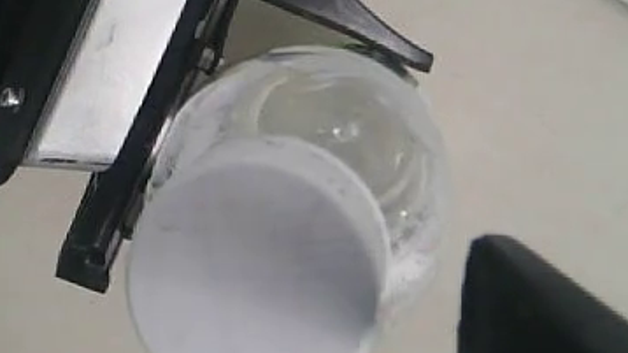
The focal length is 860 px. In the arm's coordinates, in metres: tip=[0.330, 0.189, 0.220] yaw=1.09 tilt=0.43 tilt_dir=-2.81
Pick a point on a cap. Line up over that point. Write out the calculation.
Cap: at (258, 285)
Going straight down, the gripper lands at: (242, 288)
Offset right in the image ≈ 0.002 m
Offset up in the image ≈ 0.001 m
Image right, in the arm's axes = (cos(yaw), sin(yaw)) = (cos(1.09), sin(1.09)) = (0.462, 0.887)
Image up, in the arm's axes = (-sin(yaw), cos(yaw)) = (-0.887, 0.462)
Move = offset right · image right + offset up · image up = 0.002 · (0.462, 0.887) + 0.001 · (-0.887, 0.462) = (0.000, 0.002) m
Goal = tip + move = (0.330, 0.189) + (0.000, 0.002) = (0.330, 0.191) m
Length of the move = √(0.000² + 0.002²) = 0.002 m
Lined up before the move (within 0.02 m)? 0.002 < 0.02, so yes
